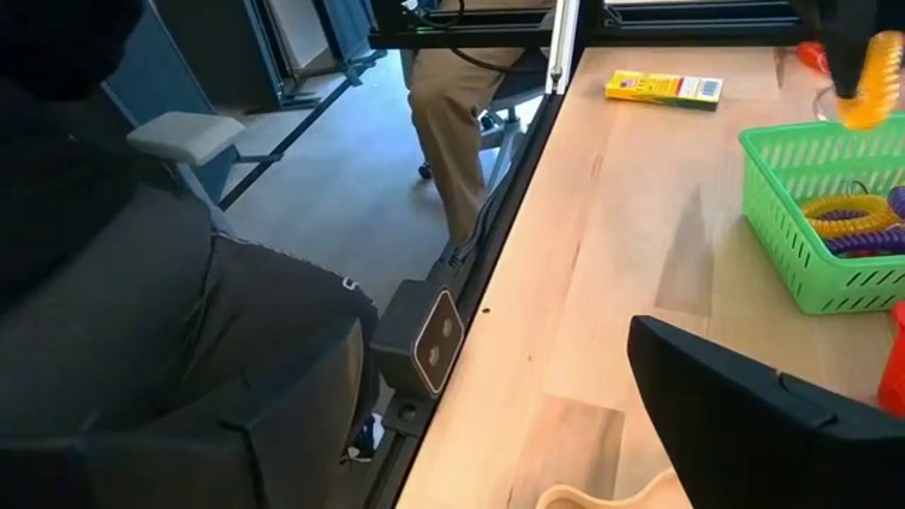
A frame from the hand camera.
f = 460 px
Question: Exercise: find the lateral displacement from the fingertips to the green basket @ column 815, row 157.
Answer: 21.1cm right.

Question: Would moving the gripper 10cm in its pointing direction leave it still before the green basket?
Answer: Yes.

